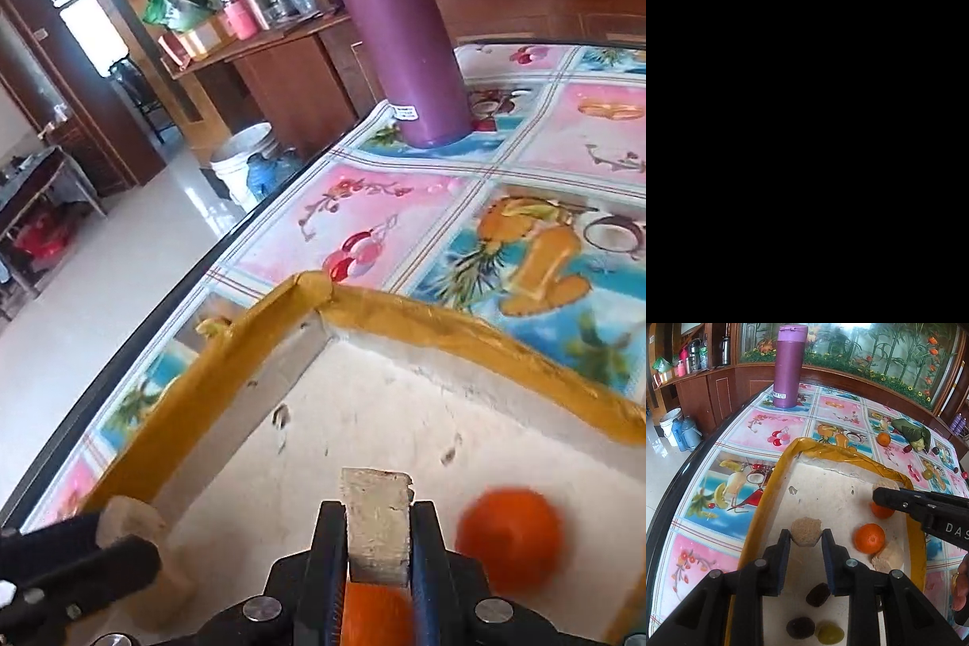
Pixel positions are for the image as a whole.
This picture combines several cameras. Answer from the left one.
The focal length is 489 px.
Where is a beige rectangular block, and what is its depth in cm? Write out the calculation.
Location: (376, 524)
Endpoints: (371, 584), (377, 469)
Size in the image = sqrt((377 - 371)**2 + (584 - 469)**2) = 115 px
Actual size ~ 2.8 cm
Depth = focal length * actual size / size in the image = 489 * 2.8 / 115 = 11.9 cm
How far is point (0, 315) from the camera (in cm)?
284.5
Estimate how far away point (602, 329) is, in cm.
19.7
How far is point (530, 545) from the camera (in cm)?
13.3
